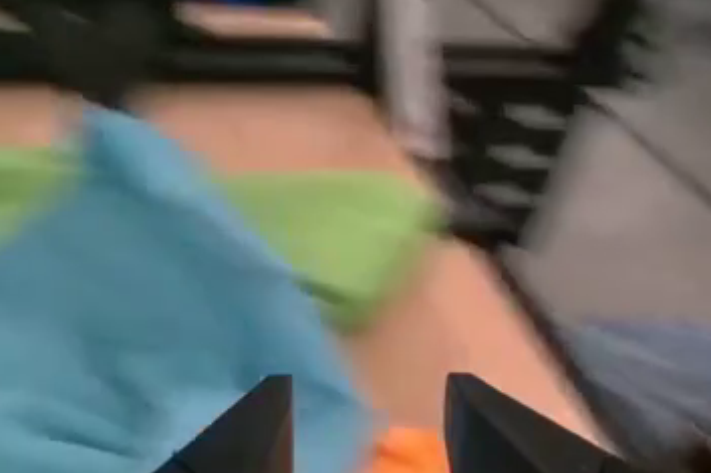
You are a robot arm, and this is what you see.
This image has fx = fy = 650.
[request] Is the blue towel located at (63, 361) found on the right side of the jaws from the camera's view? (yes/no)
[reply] no
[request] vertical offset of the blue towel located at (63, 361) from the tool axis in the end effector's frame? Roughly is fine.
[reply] down by 0.06 m
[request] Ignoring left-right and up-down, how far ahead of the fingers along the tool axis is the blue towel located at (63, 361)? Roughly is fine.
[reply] 0.13 m
